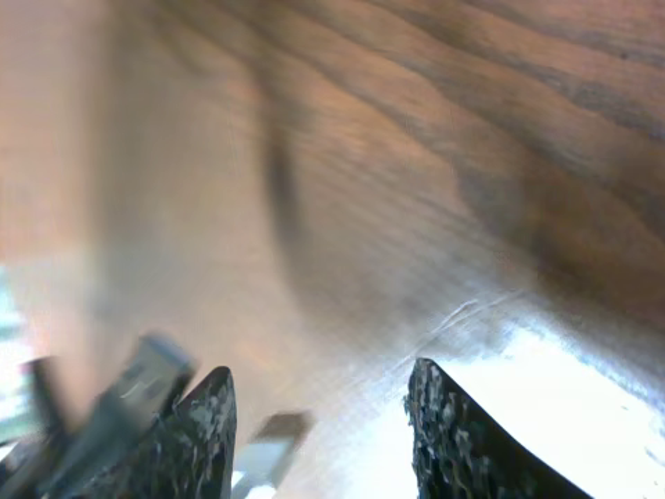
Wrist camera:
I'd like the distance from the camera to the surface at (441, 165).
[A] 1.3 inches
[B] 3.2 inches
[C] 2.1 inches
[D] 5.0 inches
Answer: D
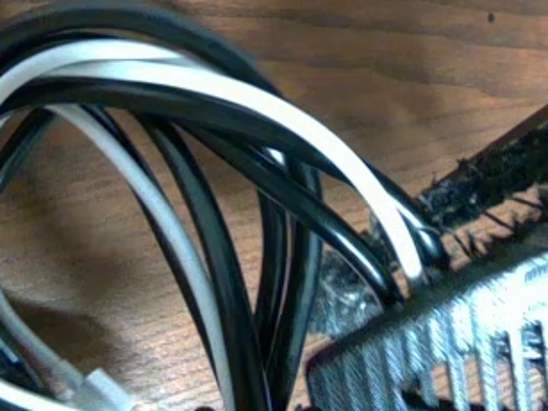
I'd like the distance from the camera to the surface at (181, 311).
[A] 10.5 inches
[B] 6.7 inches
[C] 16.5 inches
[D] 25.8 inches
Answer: B
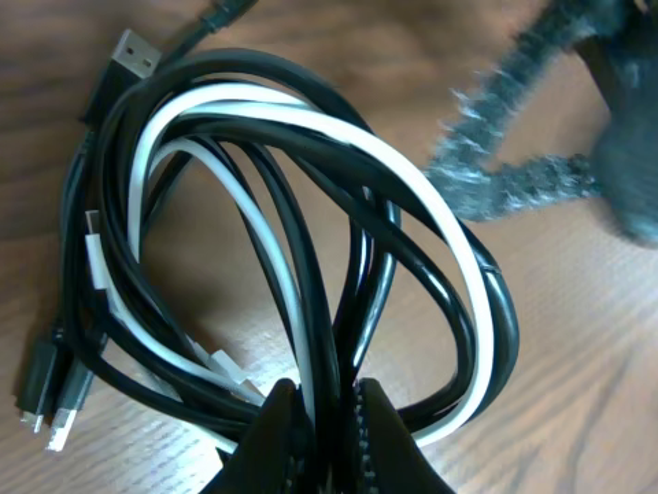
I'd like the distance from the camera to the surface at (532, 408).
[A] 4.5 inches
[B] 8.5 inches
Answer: B
